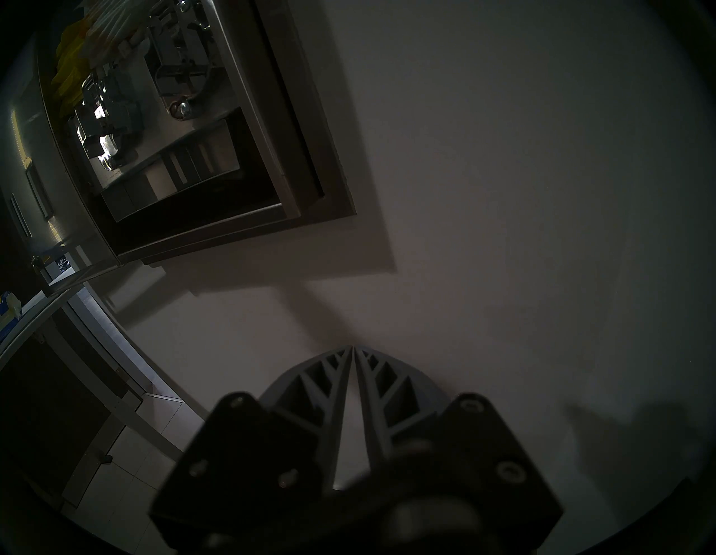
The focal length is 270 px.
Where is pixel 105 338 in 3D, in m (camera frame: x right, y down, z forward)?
(-1.621, 0.414, 1.529)

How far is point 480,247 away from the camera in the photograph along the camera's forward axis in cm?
24.4

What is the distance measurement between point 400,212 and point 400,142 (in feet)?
0.198

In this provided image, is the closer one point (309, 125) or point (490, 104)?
point (490, 104)

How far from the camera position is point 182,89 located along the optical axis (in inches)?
6.73

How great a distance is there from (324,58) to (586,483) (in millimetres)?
806

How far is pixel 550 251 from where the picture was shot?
8.95 inches

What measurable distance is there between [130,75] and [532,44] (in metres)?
0.330

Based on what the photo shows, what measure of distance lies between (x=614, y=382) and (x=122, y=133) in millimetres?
615

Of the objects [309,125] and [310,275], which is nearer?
[309,125]

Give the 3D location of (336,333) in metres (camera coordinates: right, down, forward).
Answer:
(-0.023, 0.077, 0.359)

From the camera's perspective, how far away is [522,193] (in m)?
0.210

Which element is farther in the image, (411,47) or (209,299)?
(209,299)

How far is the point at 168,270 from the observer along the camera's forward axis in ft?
1.240

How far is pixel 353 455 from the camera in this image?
0.577m

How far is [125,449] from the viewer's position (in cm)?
131.2

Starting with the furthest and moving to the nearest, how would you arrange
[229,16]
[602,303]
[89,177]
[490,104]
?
[89,177], [602,303], [490,104], [229,16]

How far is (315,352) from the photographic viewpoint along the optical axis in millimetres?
393

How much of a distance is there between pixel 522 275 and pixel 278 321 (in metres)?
0.301

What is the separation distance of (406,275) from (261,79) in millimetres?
214

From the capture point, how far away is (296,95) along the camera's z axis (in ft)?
0.681

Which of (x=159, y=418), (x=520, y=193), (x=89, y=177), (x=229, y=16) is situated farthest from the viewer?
(x=159, y=418)

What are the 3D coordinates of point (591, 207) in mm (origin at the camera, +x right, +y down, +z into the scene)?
(199, -56, 197)
